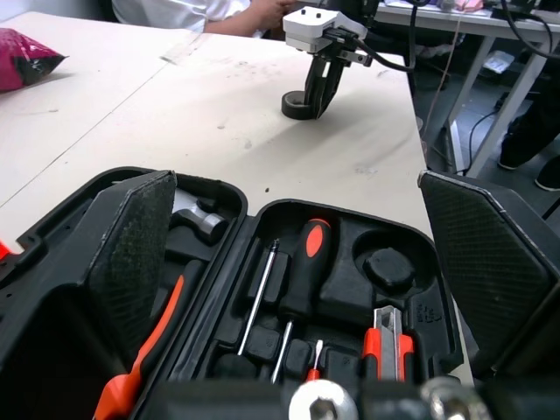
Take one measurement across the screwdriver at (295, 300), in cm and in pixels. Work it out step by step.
Physical span: about 1.8 cm
Edge pixels: (283, 297), (310, 305)
Span in the image = sqrt((310 - 283)^2 + (305 - 297)^2) = 28 px
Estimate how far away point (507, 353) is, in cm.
6.4
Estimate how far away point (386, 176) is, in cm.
35.0
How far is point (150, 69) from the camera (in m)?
0.527
